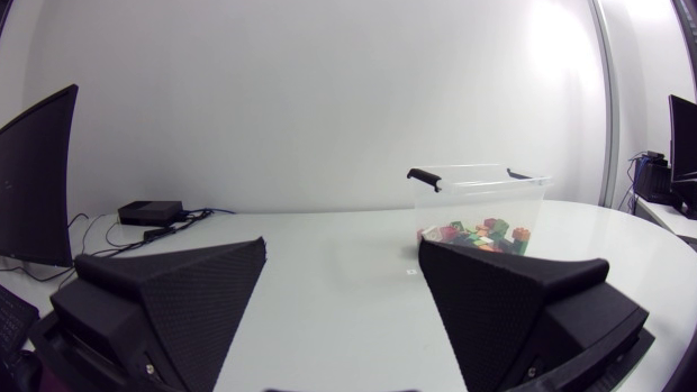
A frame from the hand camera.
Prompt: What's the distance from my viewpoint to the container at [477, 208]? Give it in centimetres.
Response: Around 38.2 cm.

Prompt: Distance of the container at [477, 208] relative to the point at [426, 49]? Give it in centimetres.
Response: Roughly 59.0 cm.

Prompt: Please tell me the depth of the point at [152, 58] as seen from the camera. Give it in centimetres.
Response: The point at [152, 58] sits about 63.4 cm away.

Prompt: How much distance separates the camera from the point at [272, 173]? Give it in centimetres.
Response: Looks like 78.2 cm.

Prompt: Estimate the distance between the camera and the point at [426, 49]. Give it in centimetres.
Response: Around 70.3 cm.

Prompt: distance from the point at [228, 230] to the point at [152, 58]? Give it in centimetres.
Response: ~72.0 cm

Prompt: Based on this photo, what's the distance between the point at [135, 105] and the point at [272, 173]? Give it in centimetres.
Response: About 64.2 cm apart.

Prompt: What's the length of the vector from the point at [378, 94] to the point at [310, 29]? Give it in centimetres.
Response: roughly 30.2 cm

